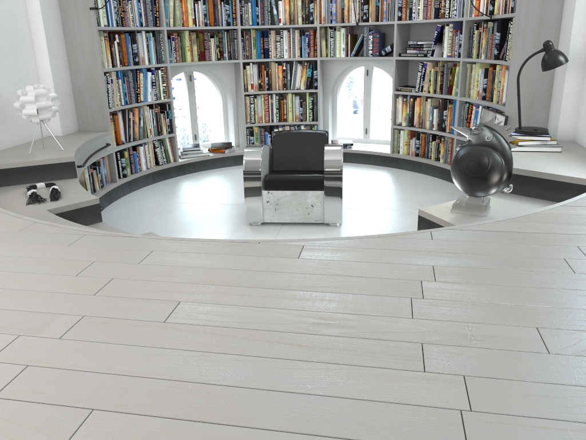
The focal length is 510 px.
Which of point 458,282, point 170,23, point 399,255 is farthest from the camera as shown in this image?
point 170,23

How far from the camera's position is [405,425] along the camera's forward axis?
3.72 ft

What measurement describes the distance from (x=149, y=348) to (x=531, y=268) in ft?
4.48

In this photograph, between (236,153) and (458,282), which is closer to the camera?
(458,282)

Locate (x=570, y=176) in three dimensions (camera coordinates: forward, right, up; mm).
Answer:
(3025, 1653, 167)

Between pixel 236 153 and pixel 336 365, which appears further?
pixel 236 153

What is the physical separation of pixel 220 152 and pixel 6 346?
494cm

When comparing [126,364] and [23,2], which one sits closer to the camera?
[126,364]

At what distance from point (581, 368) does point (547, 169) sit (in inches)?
85.5

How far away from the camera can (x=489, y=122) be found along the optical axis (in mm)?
2804

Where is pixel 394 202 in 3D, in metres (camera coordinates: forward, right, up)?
(4.85, 0.96, 0.02)

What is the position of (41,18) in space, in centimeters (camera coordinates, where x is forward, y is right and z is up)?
(446, -221, 164)

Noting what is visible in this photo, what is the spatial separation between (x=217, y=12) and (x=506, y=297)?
5.10 metres

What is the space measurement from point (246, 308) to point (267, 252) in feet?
1.48

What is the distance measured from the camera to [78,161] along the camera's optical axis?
13.8ft

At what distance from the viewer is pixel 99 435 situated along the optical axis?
3.70 feet

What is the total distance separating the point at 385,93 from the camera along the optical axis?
1139 inches

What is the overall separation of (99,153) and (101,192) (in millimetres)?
362

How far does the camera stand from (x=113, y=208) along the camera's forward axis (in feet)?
16.1

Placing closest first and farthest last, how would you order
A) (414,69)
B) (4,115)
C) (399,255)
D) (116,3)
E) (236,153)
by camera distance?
(399,255) → (4,115) → (116,3) → (414,69) → (236,153)

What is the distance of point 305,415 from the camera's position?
3.85 ft

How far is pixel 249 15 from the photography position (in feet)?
19.5

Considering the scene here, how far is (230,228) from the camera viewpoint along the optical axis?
4287mm
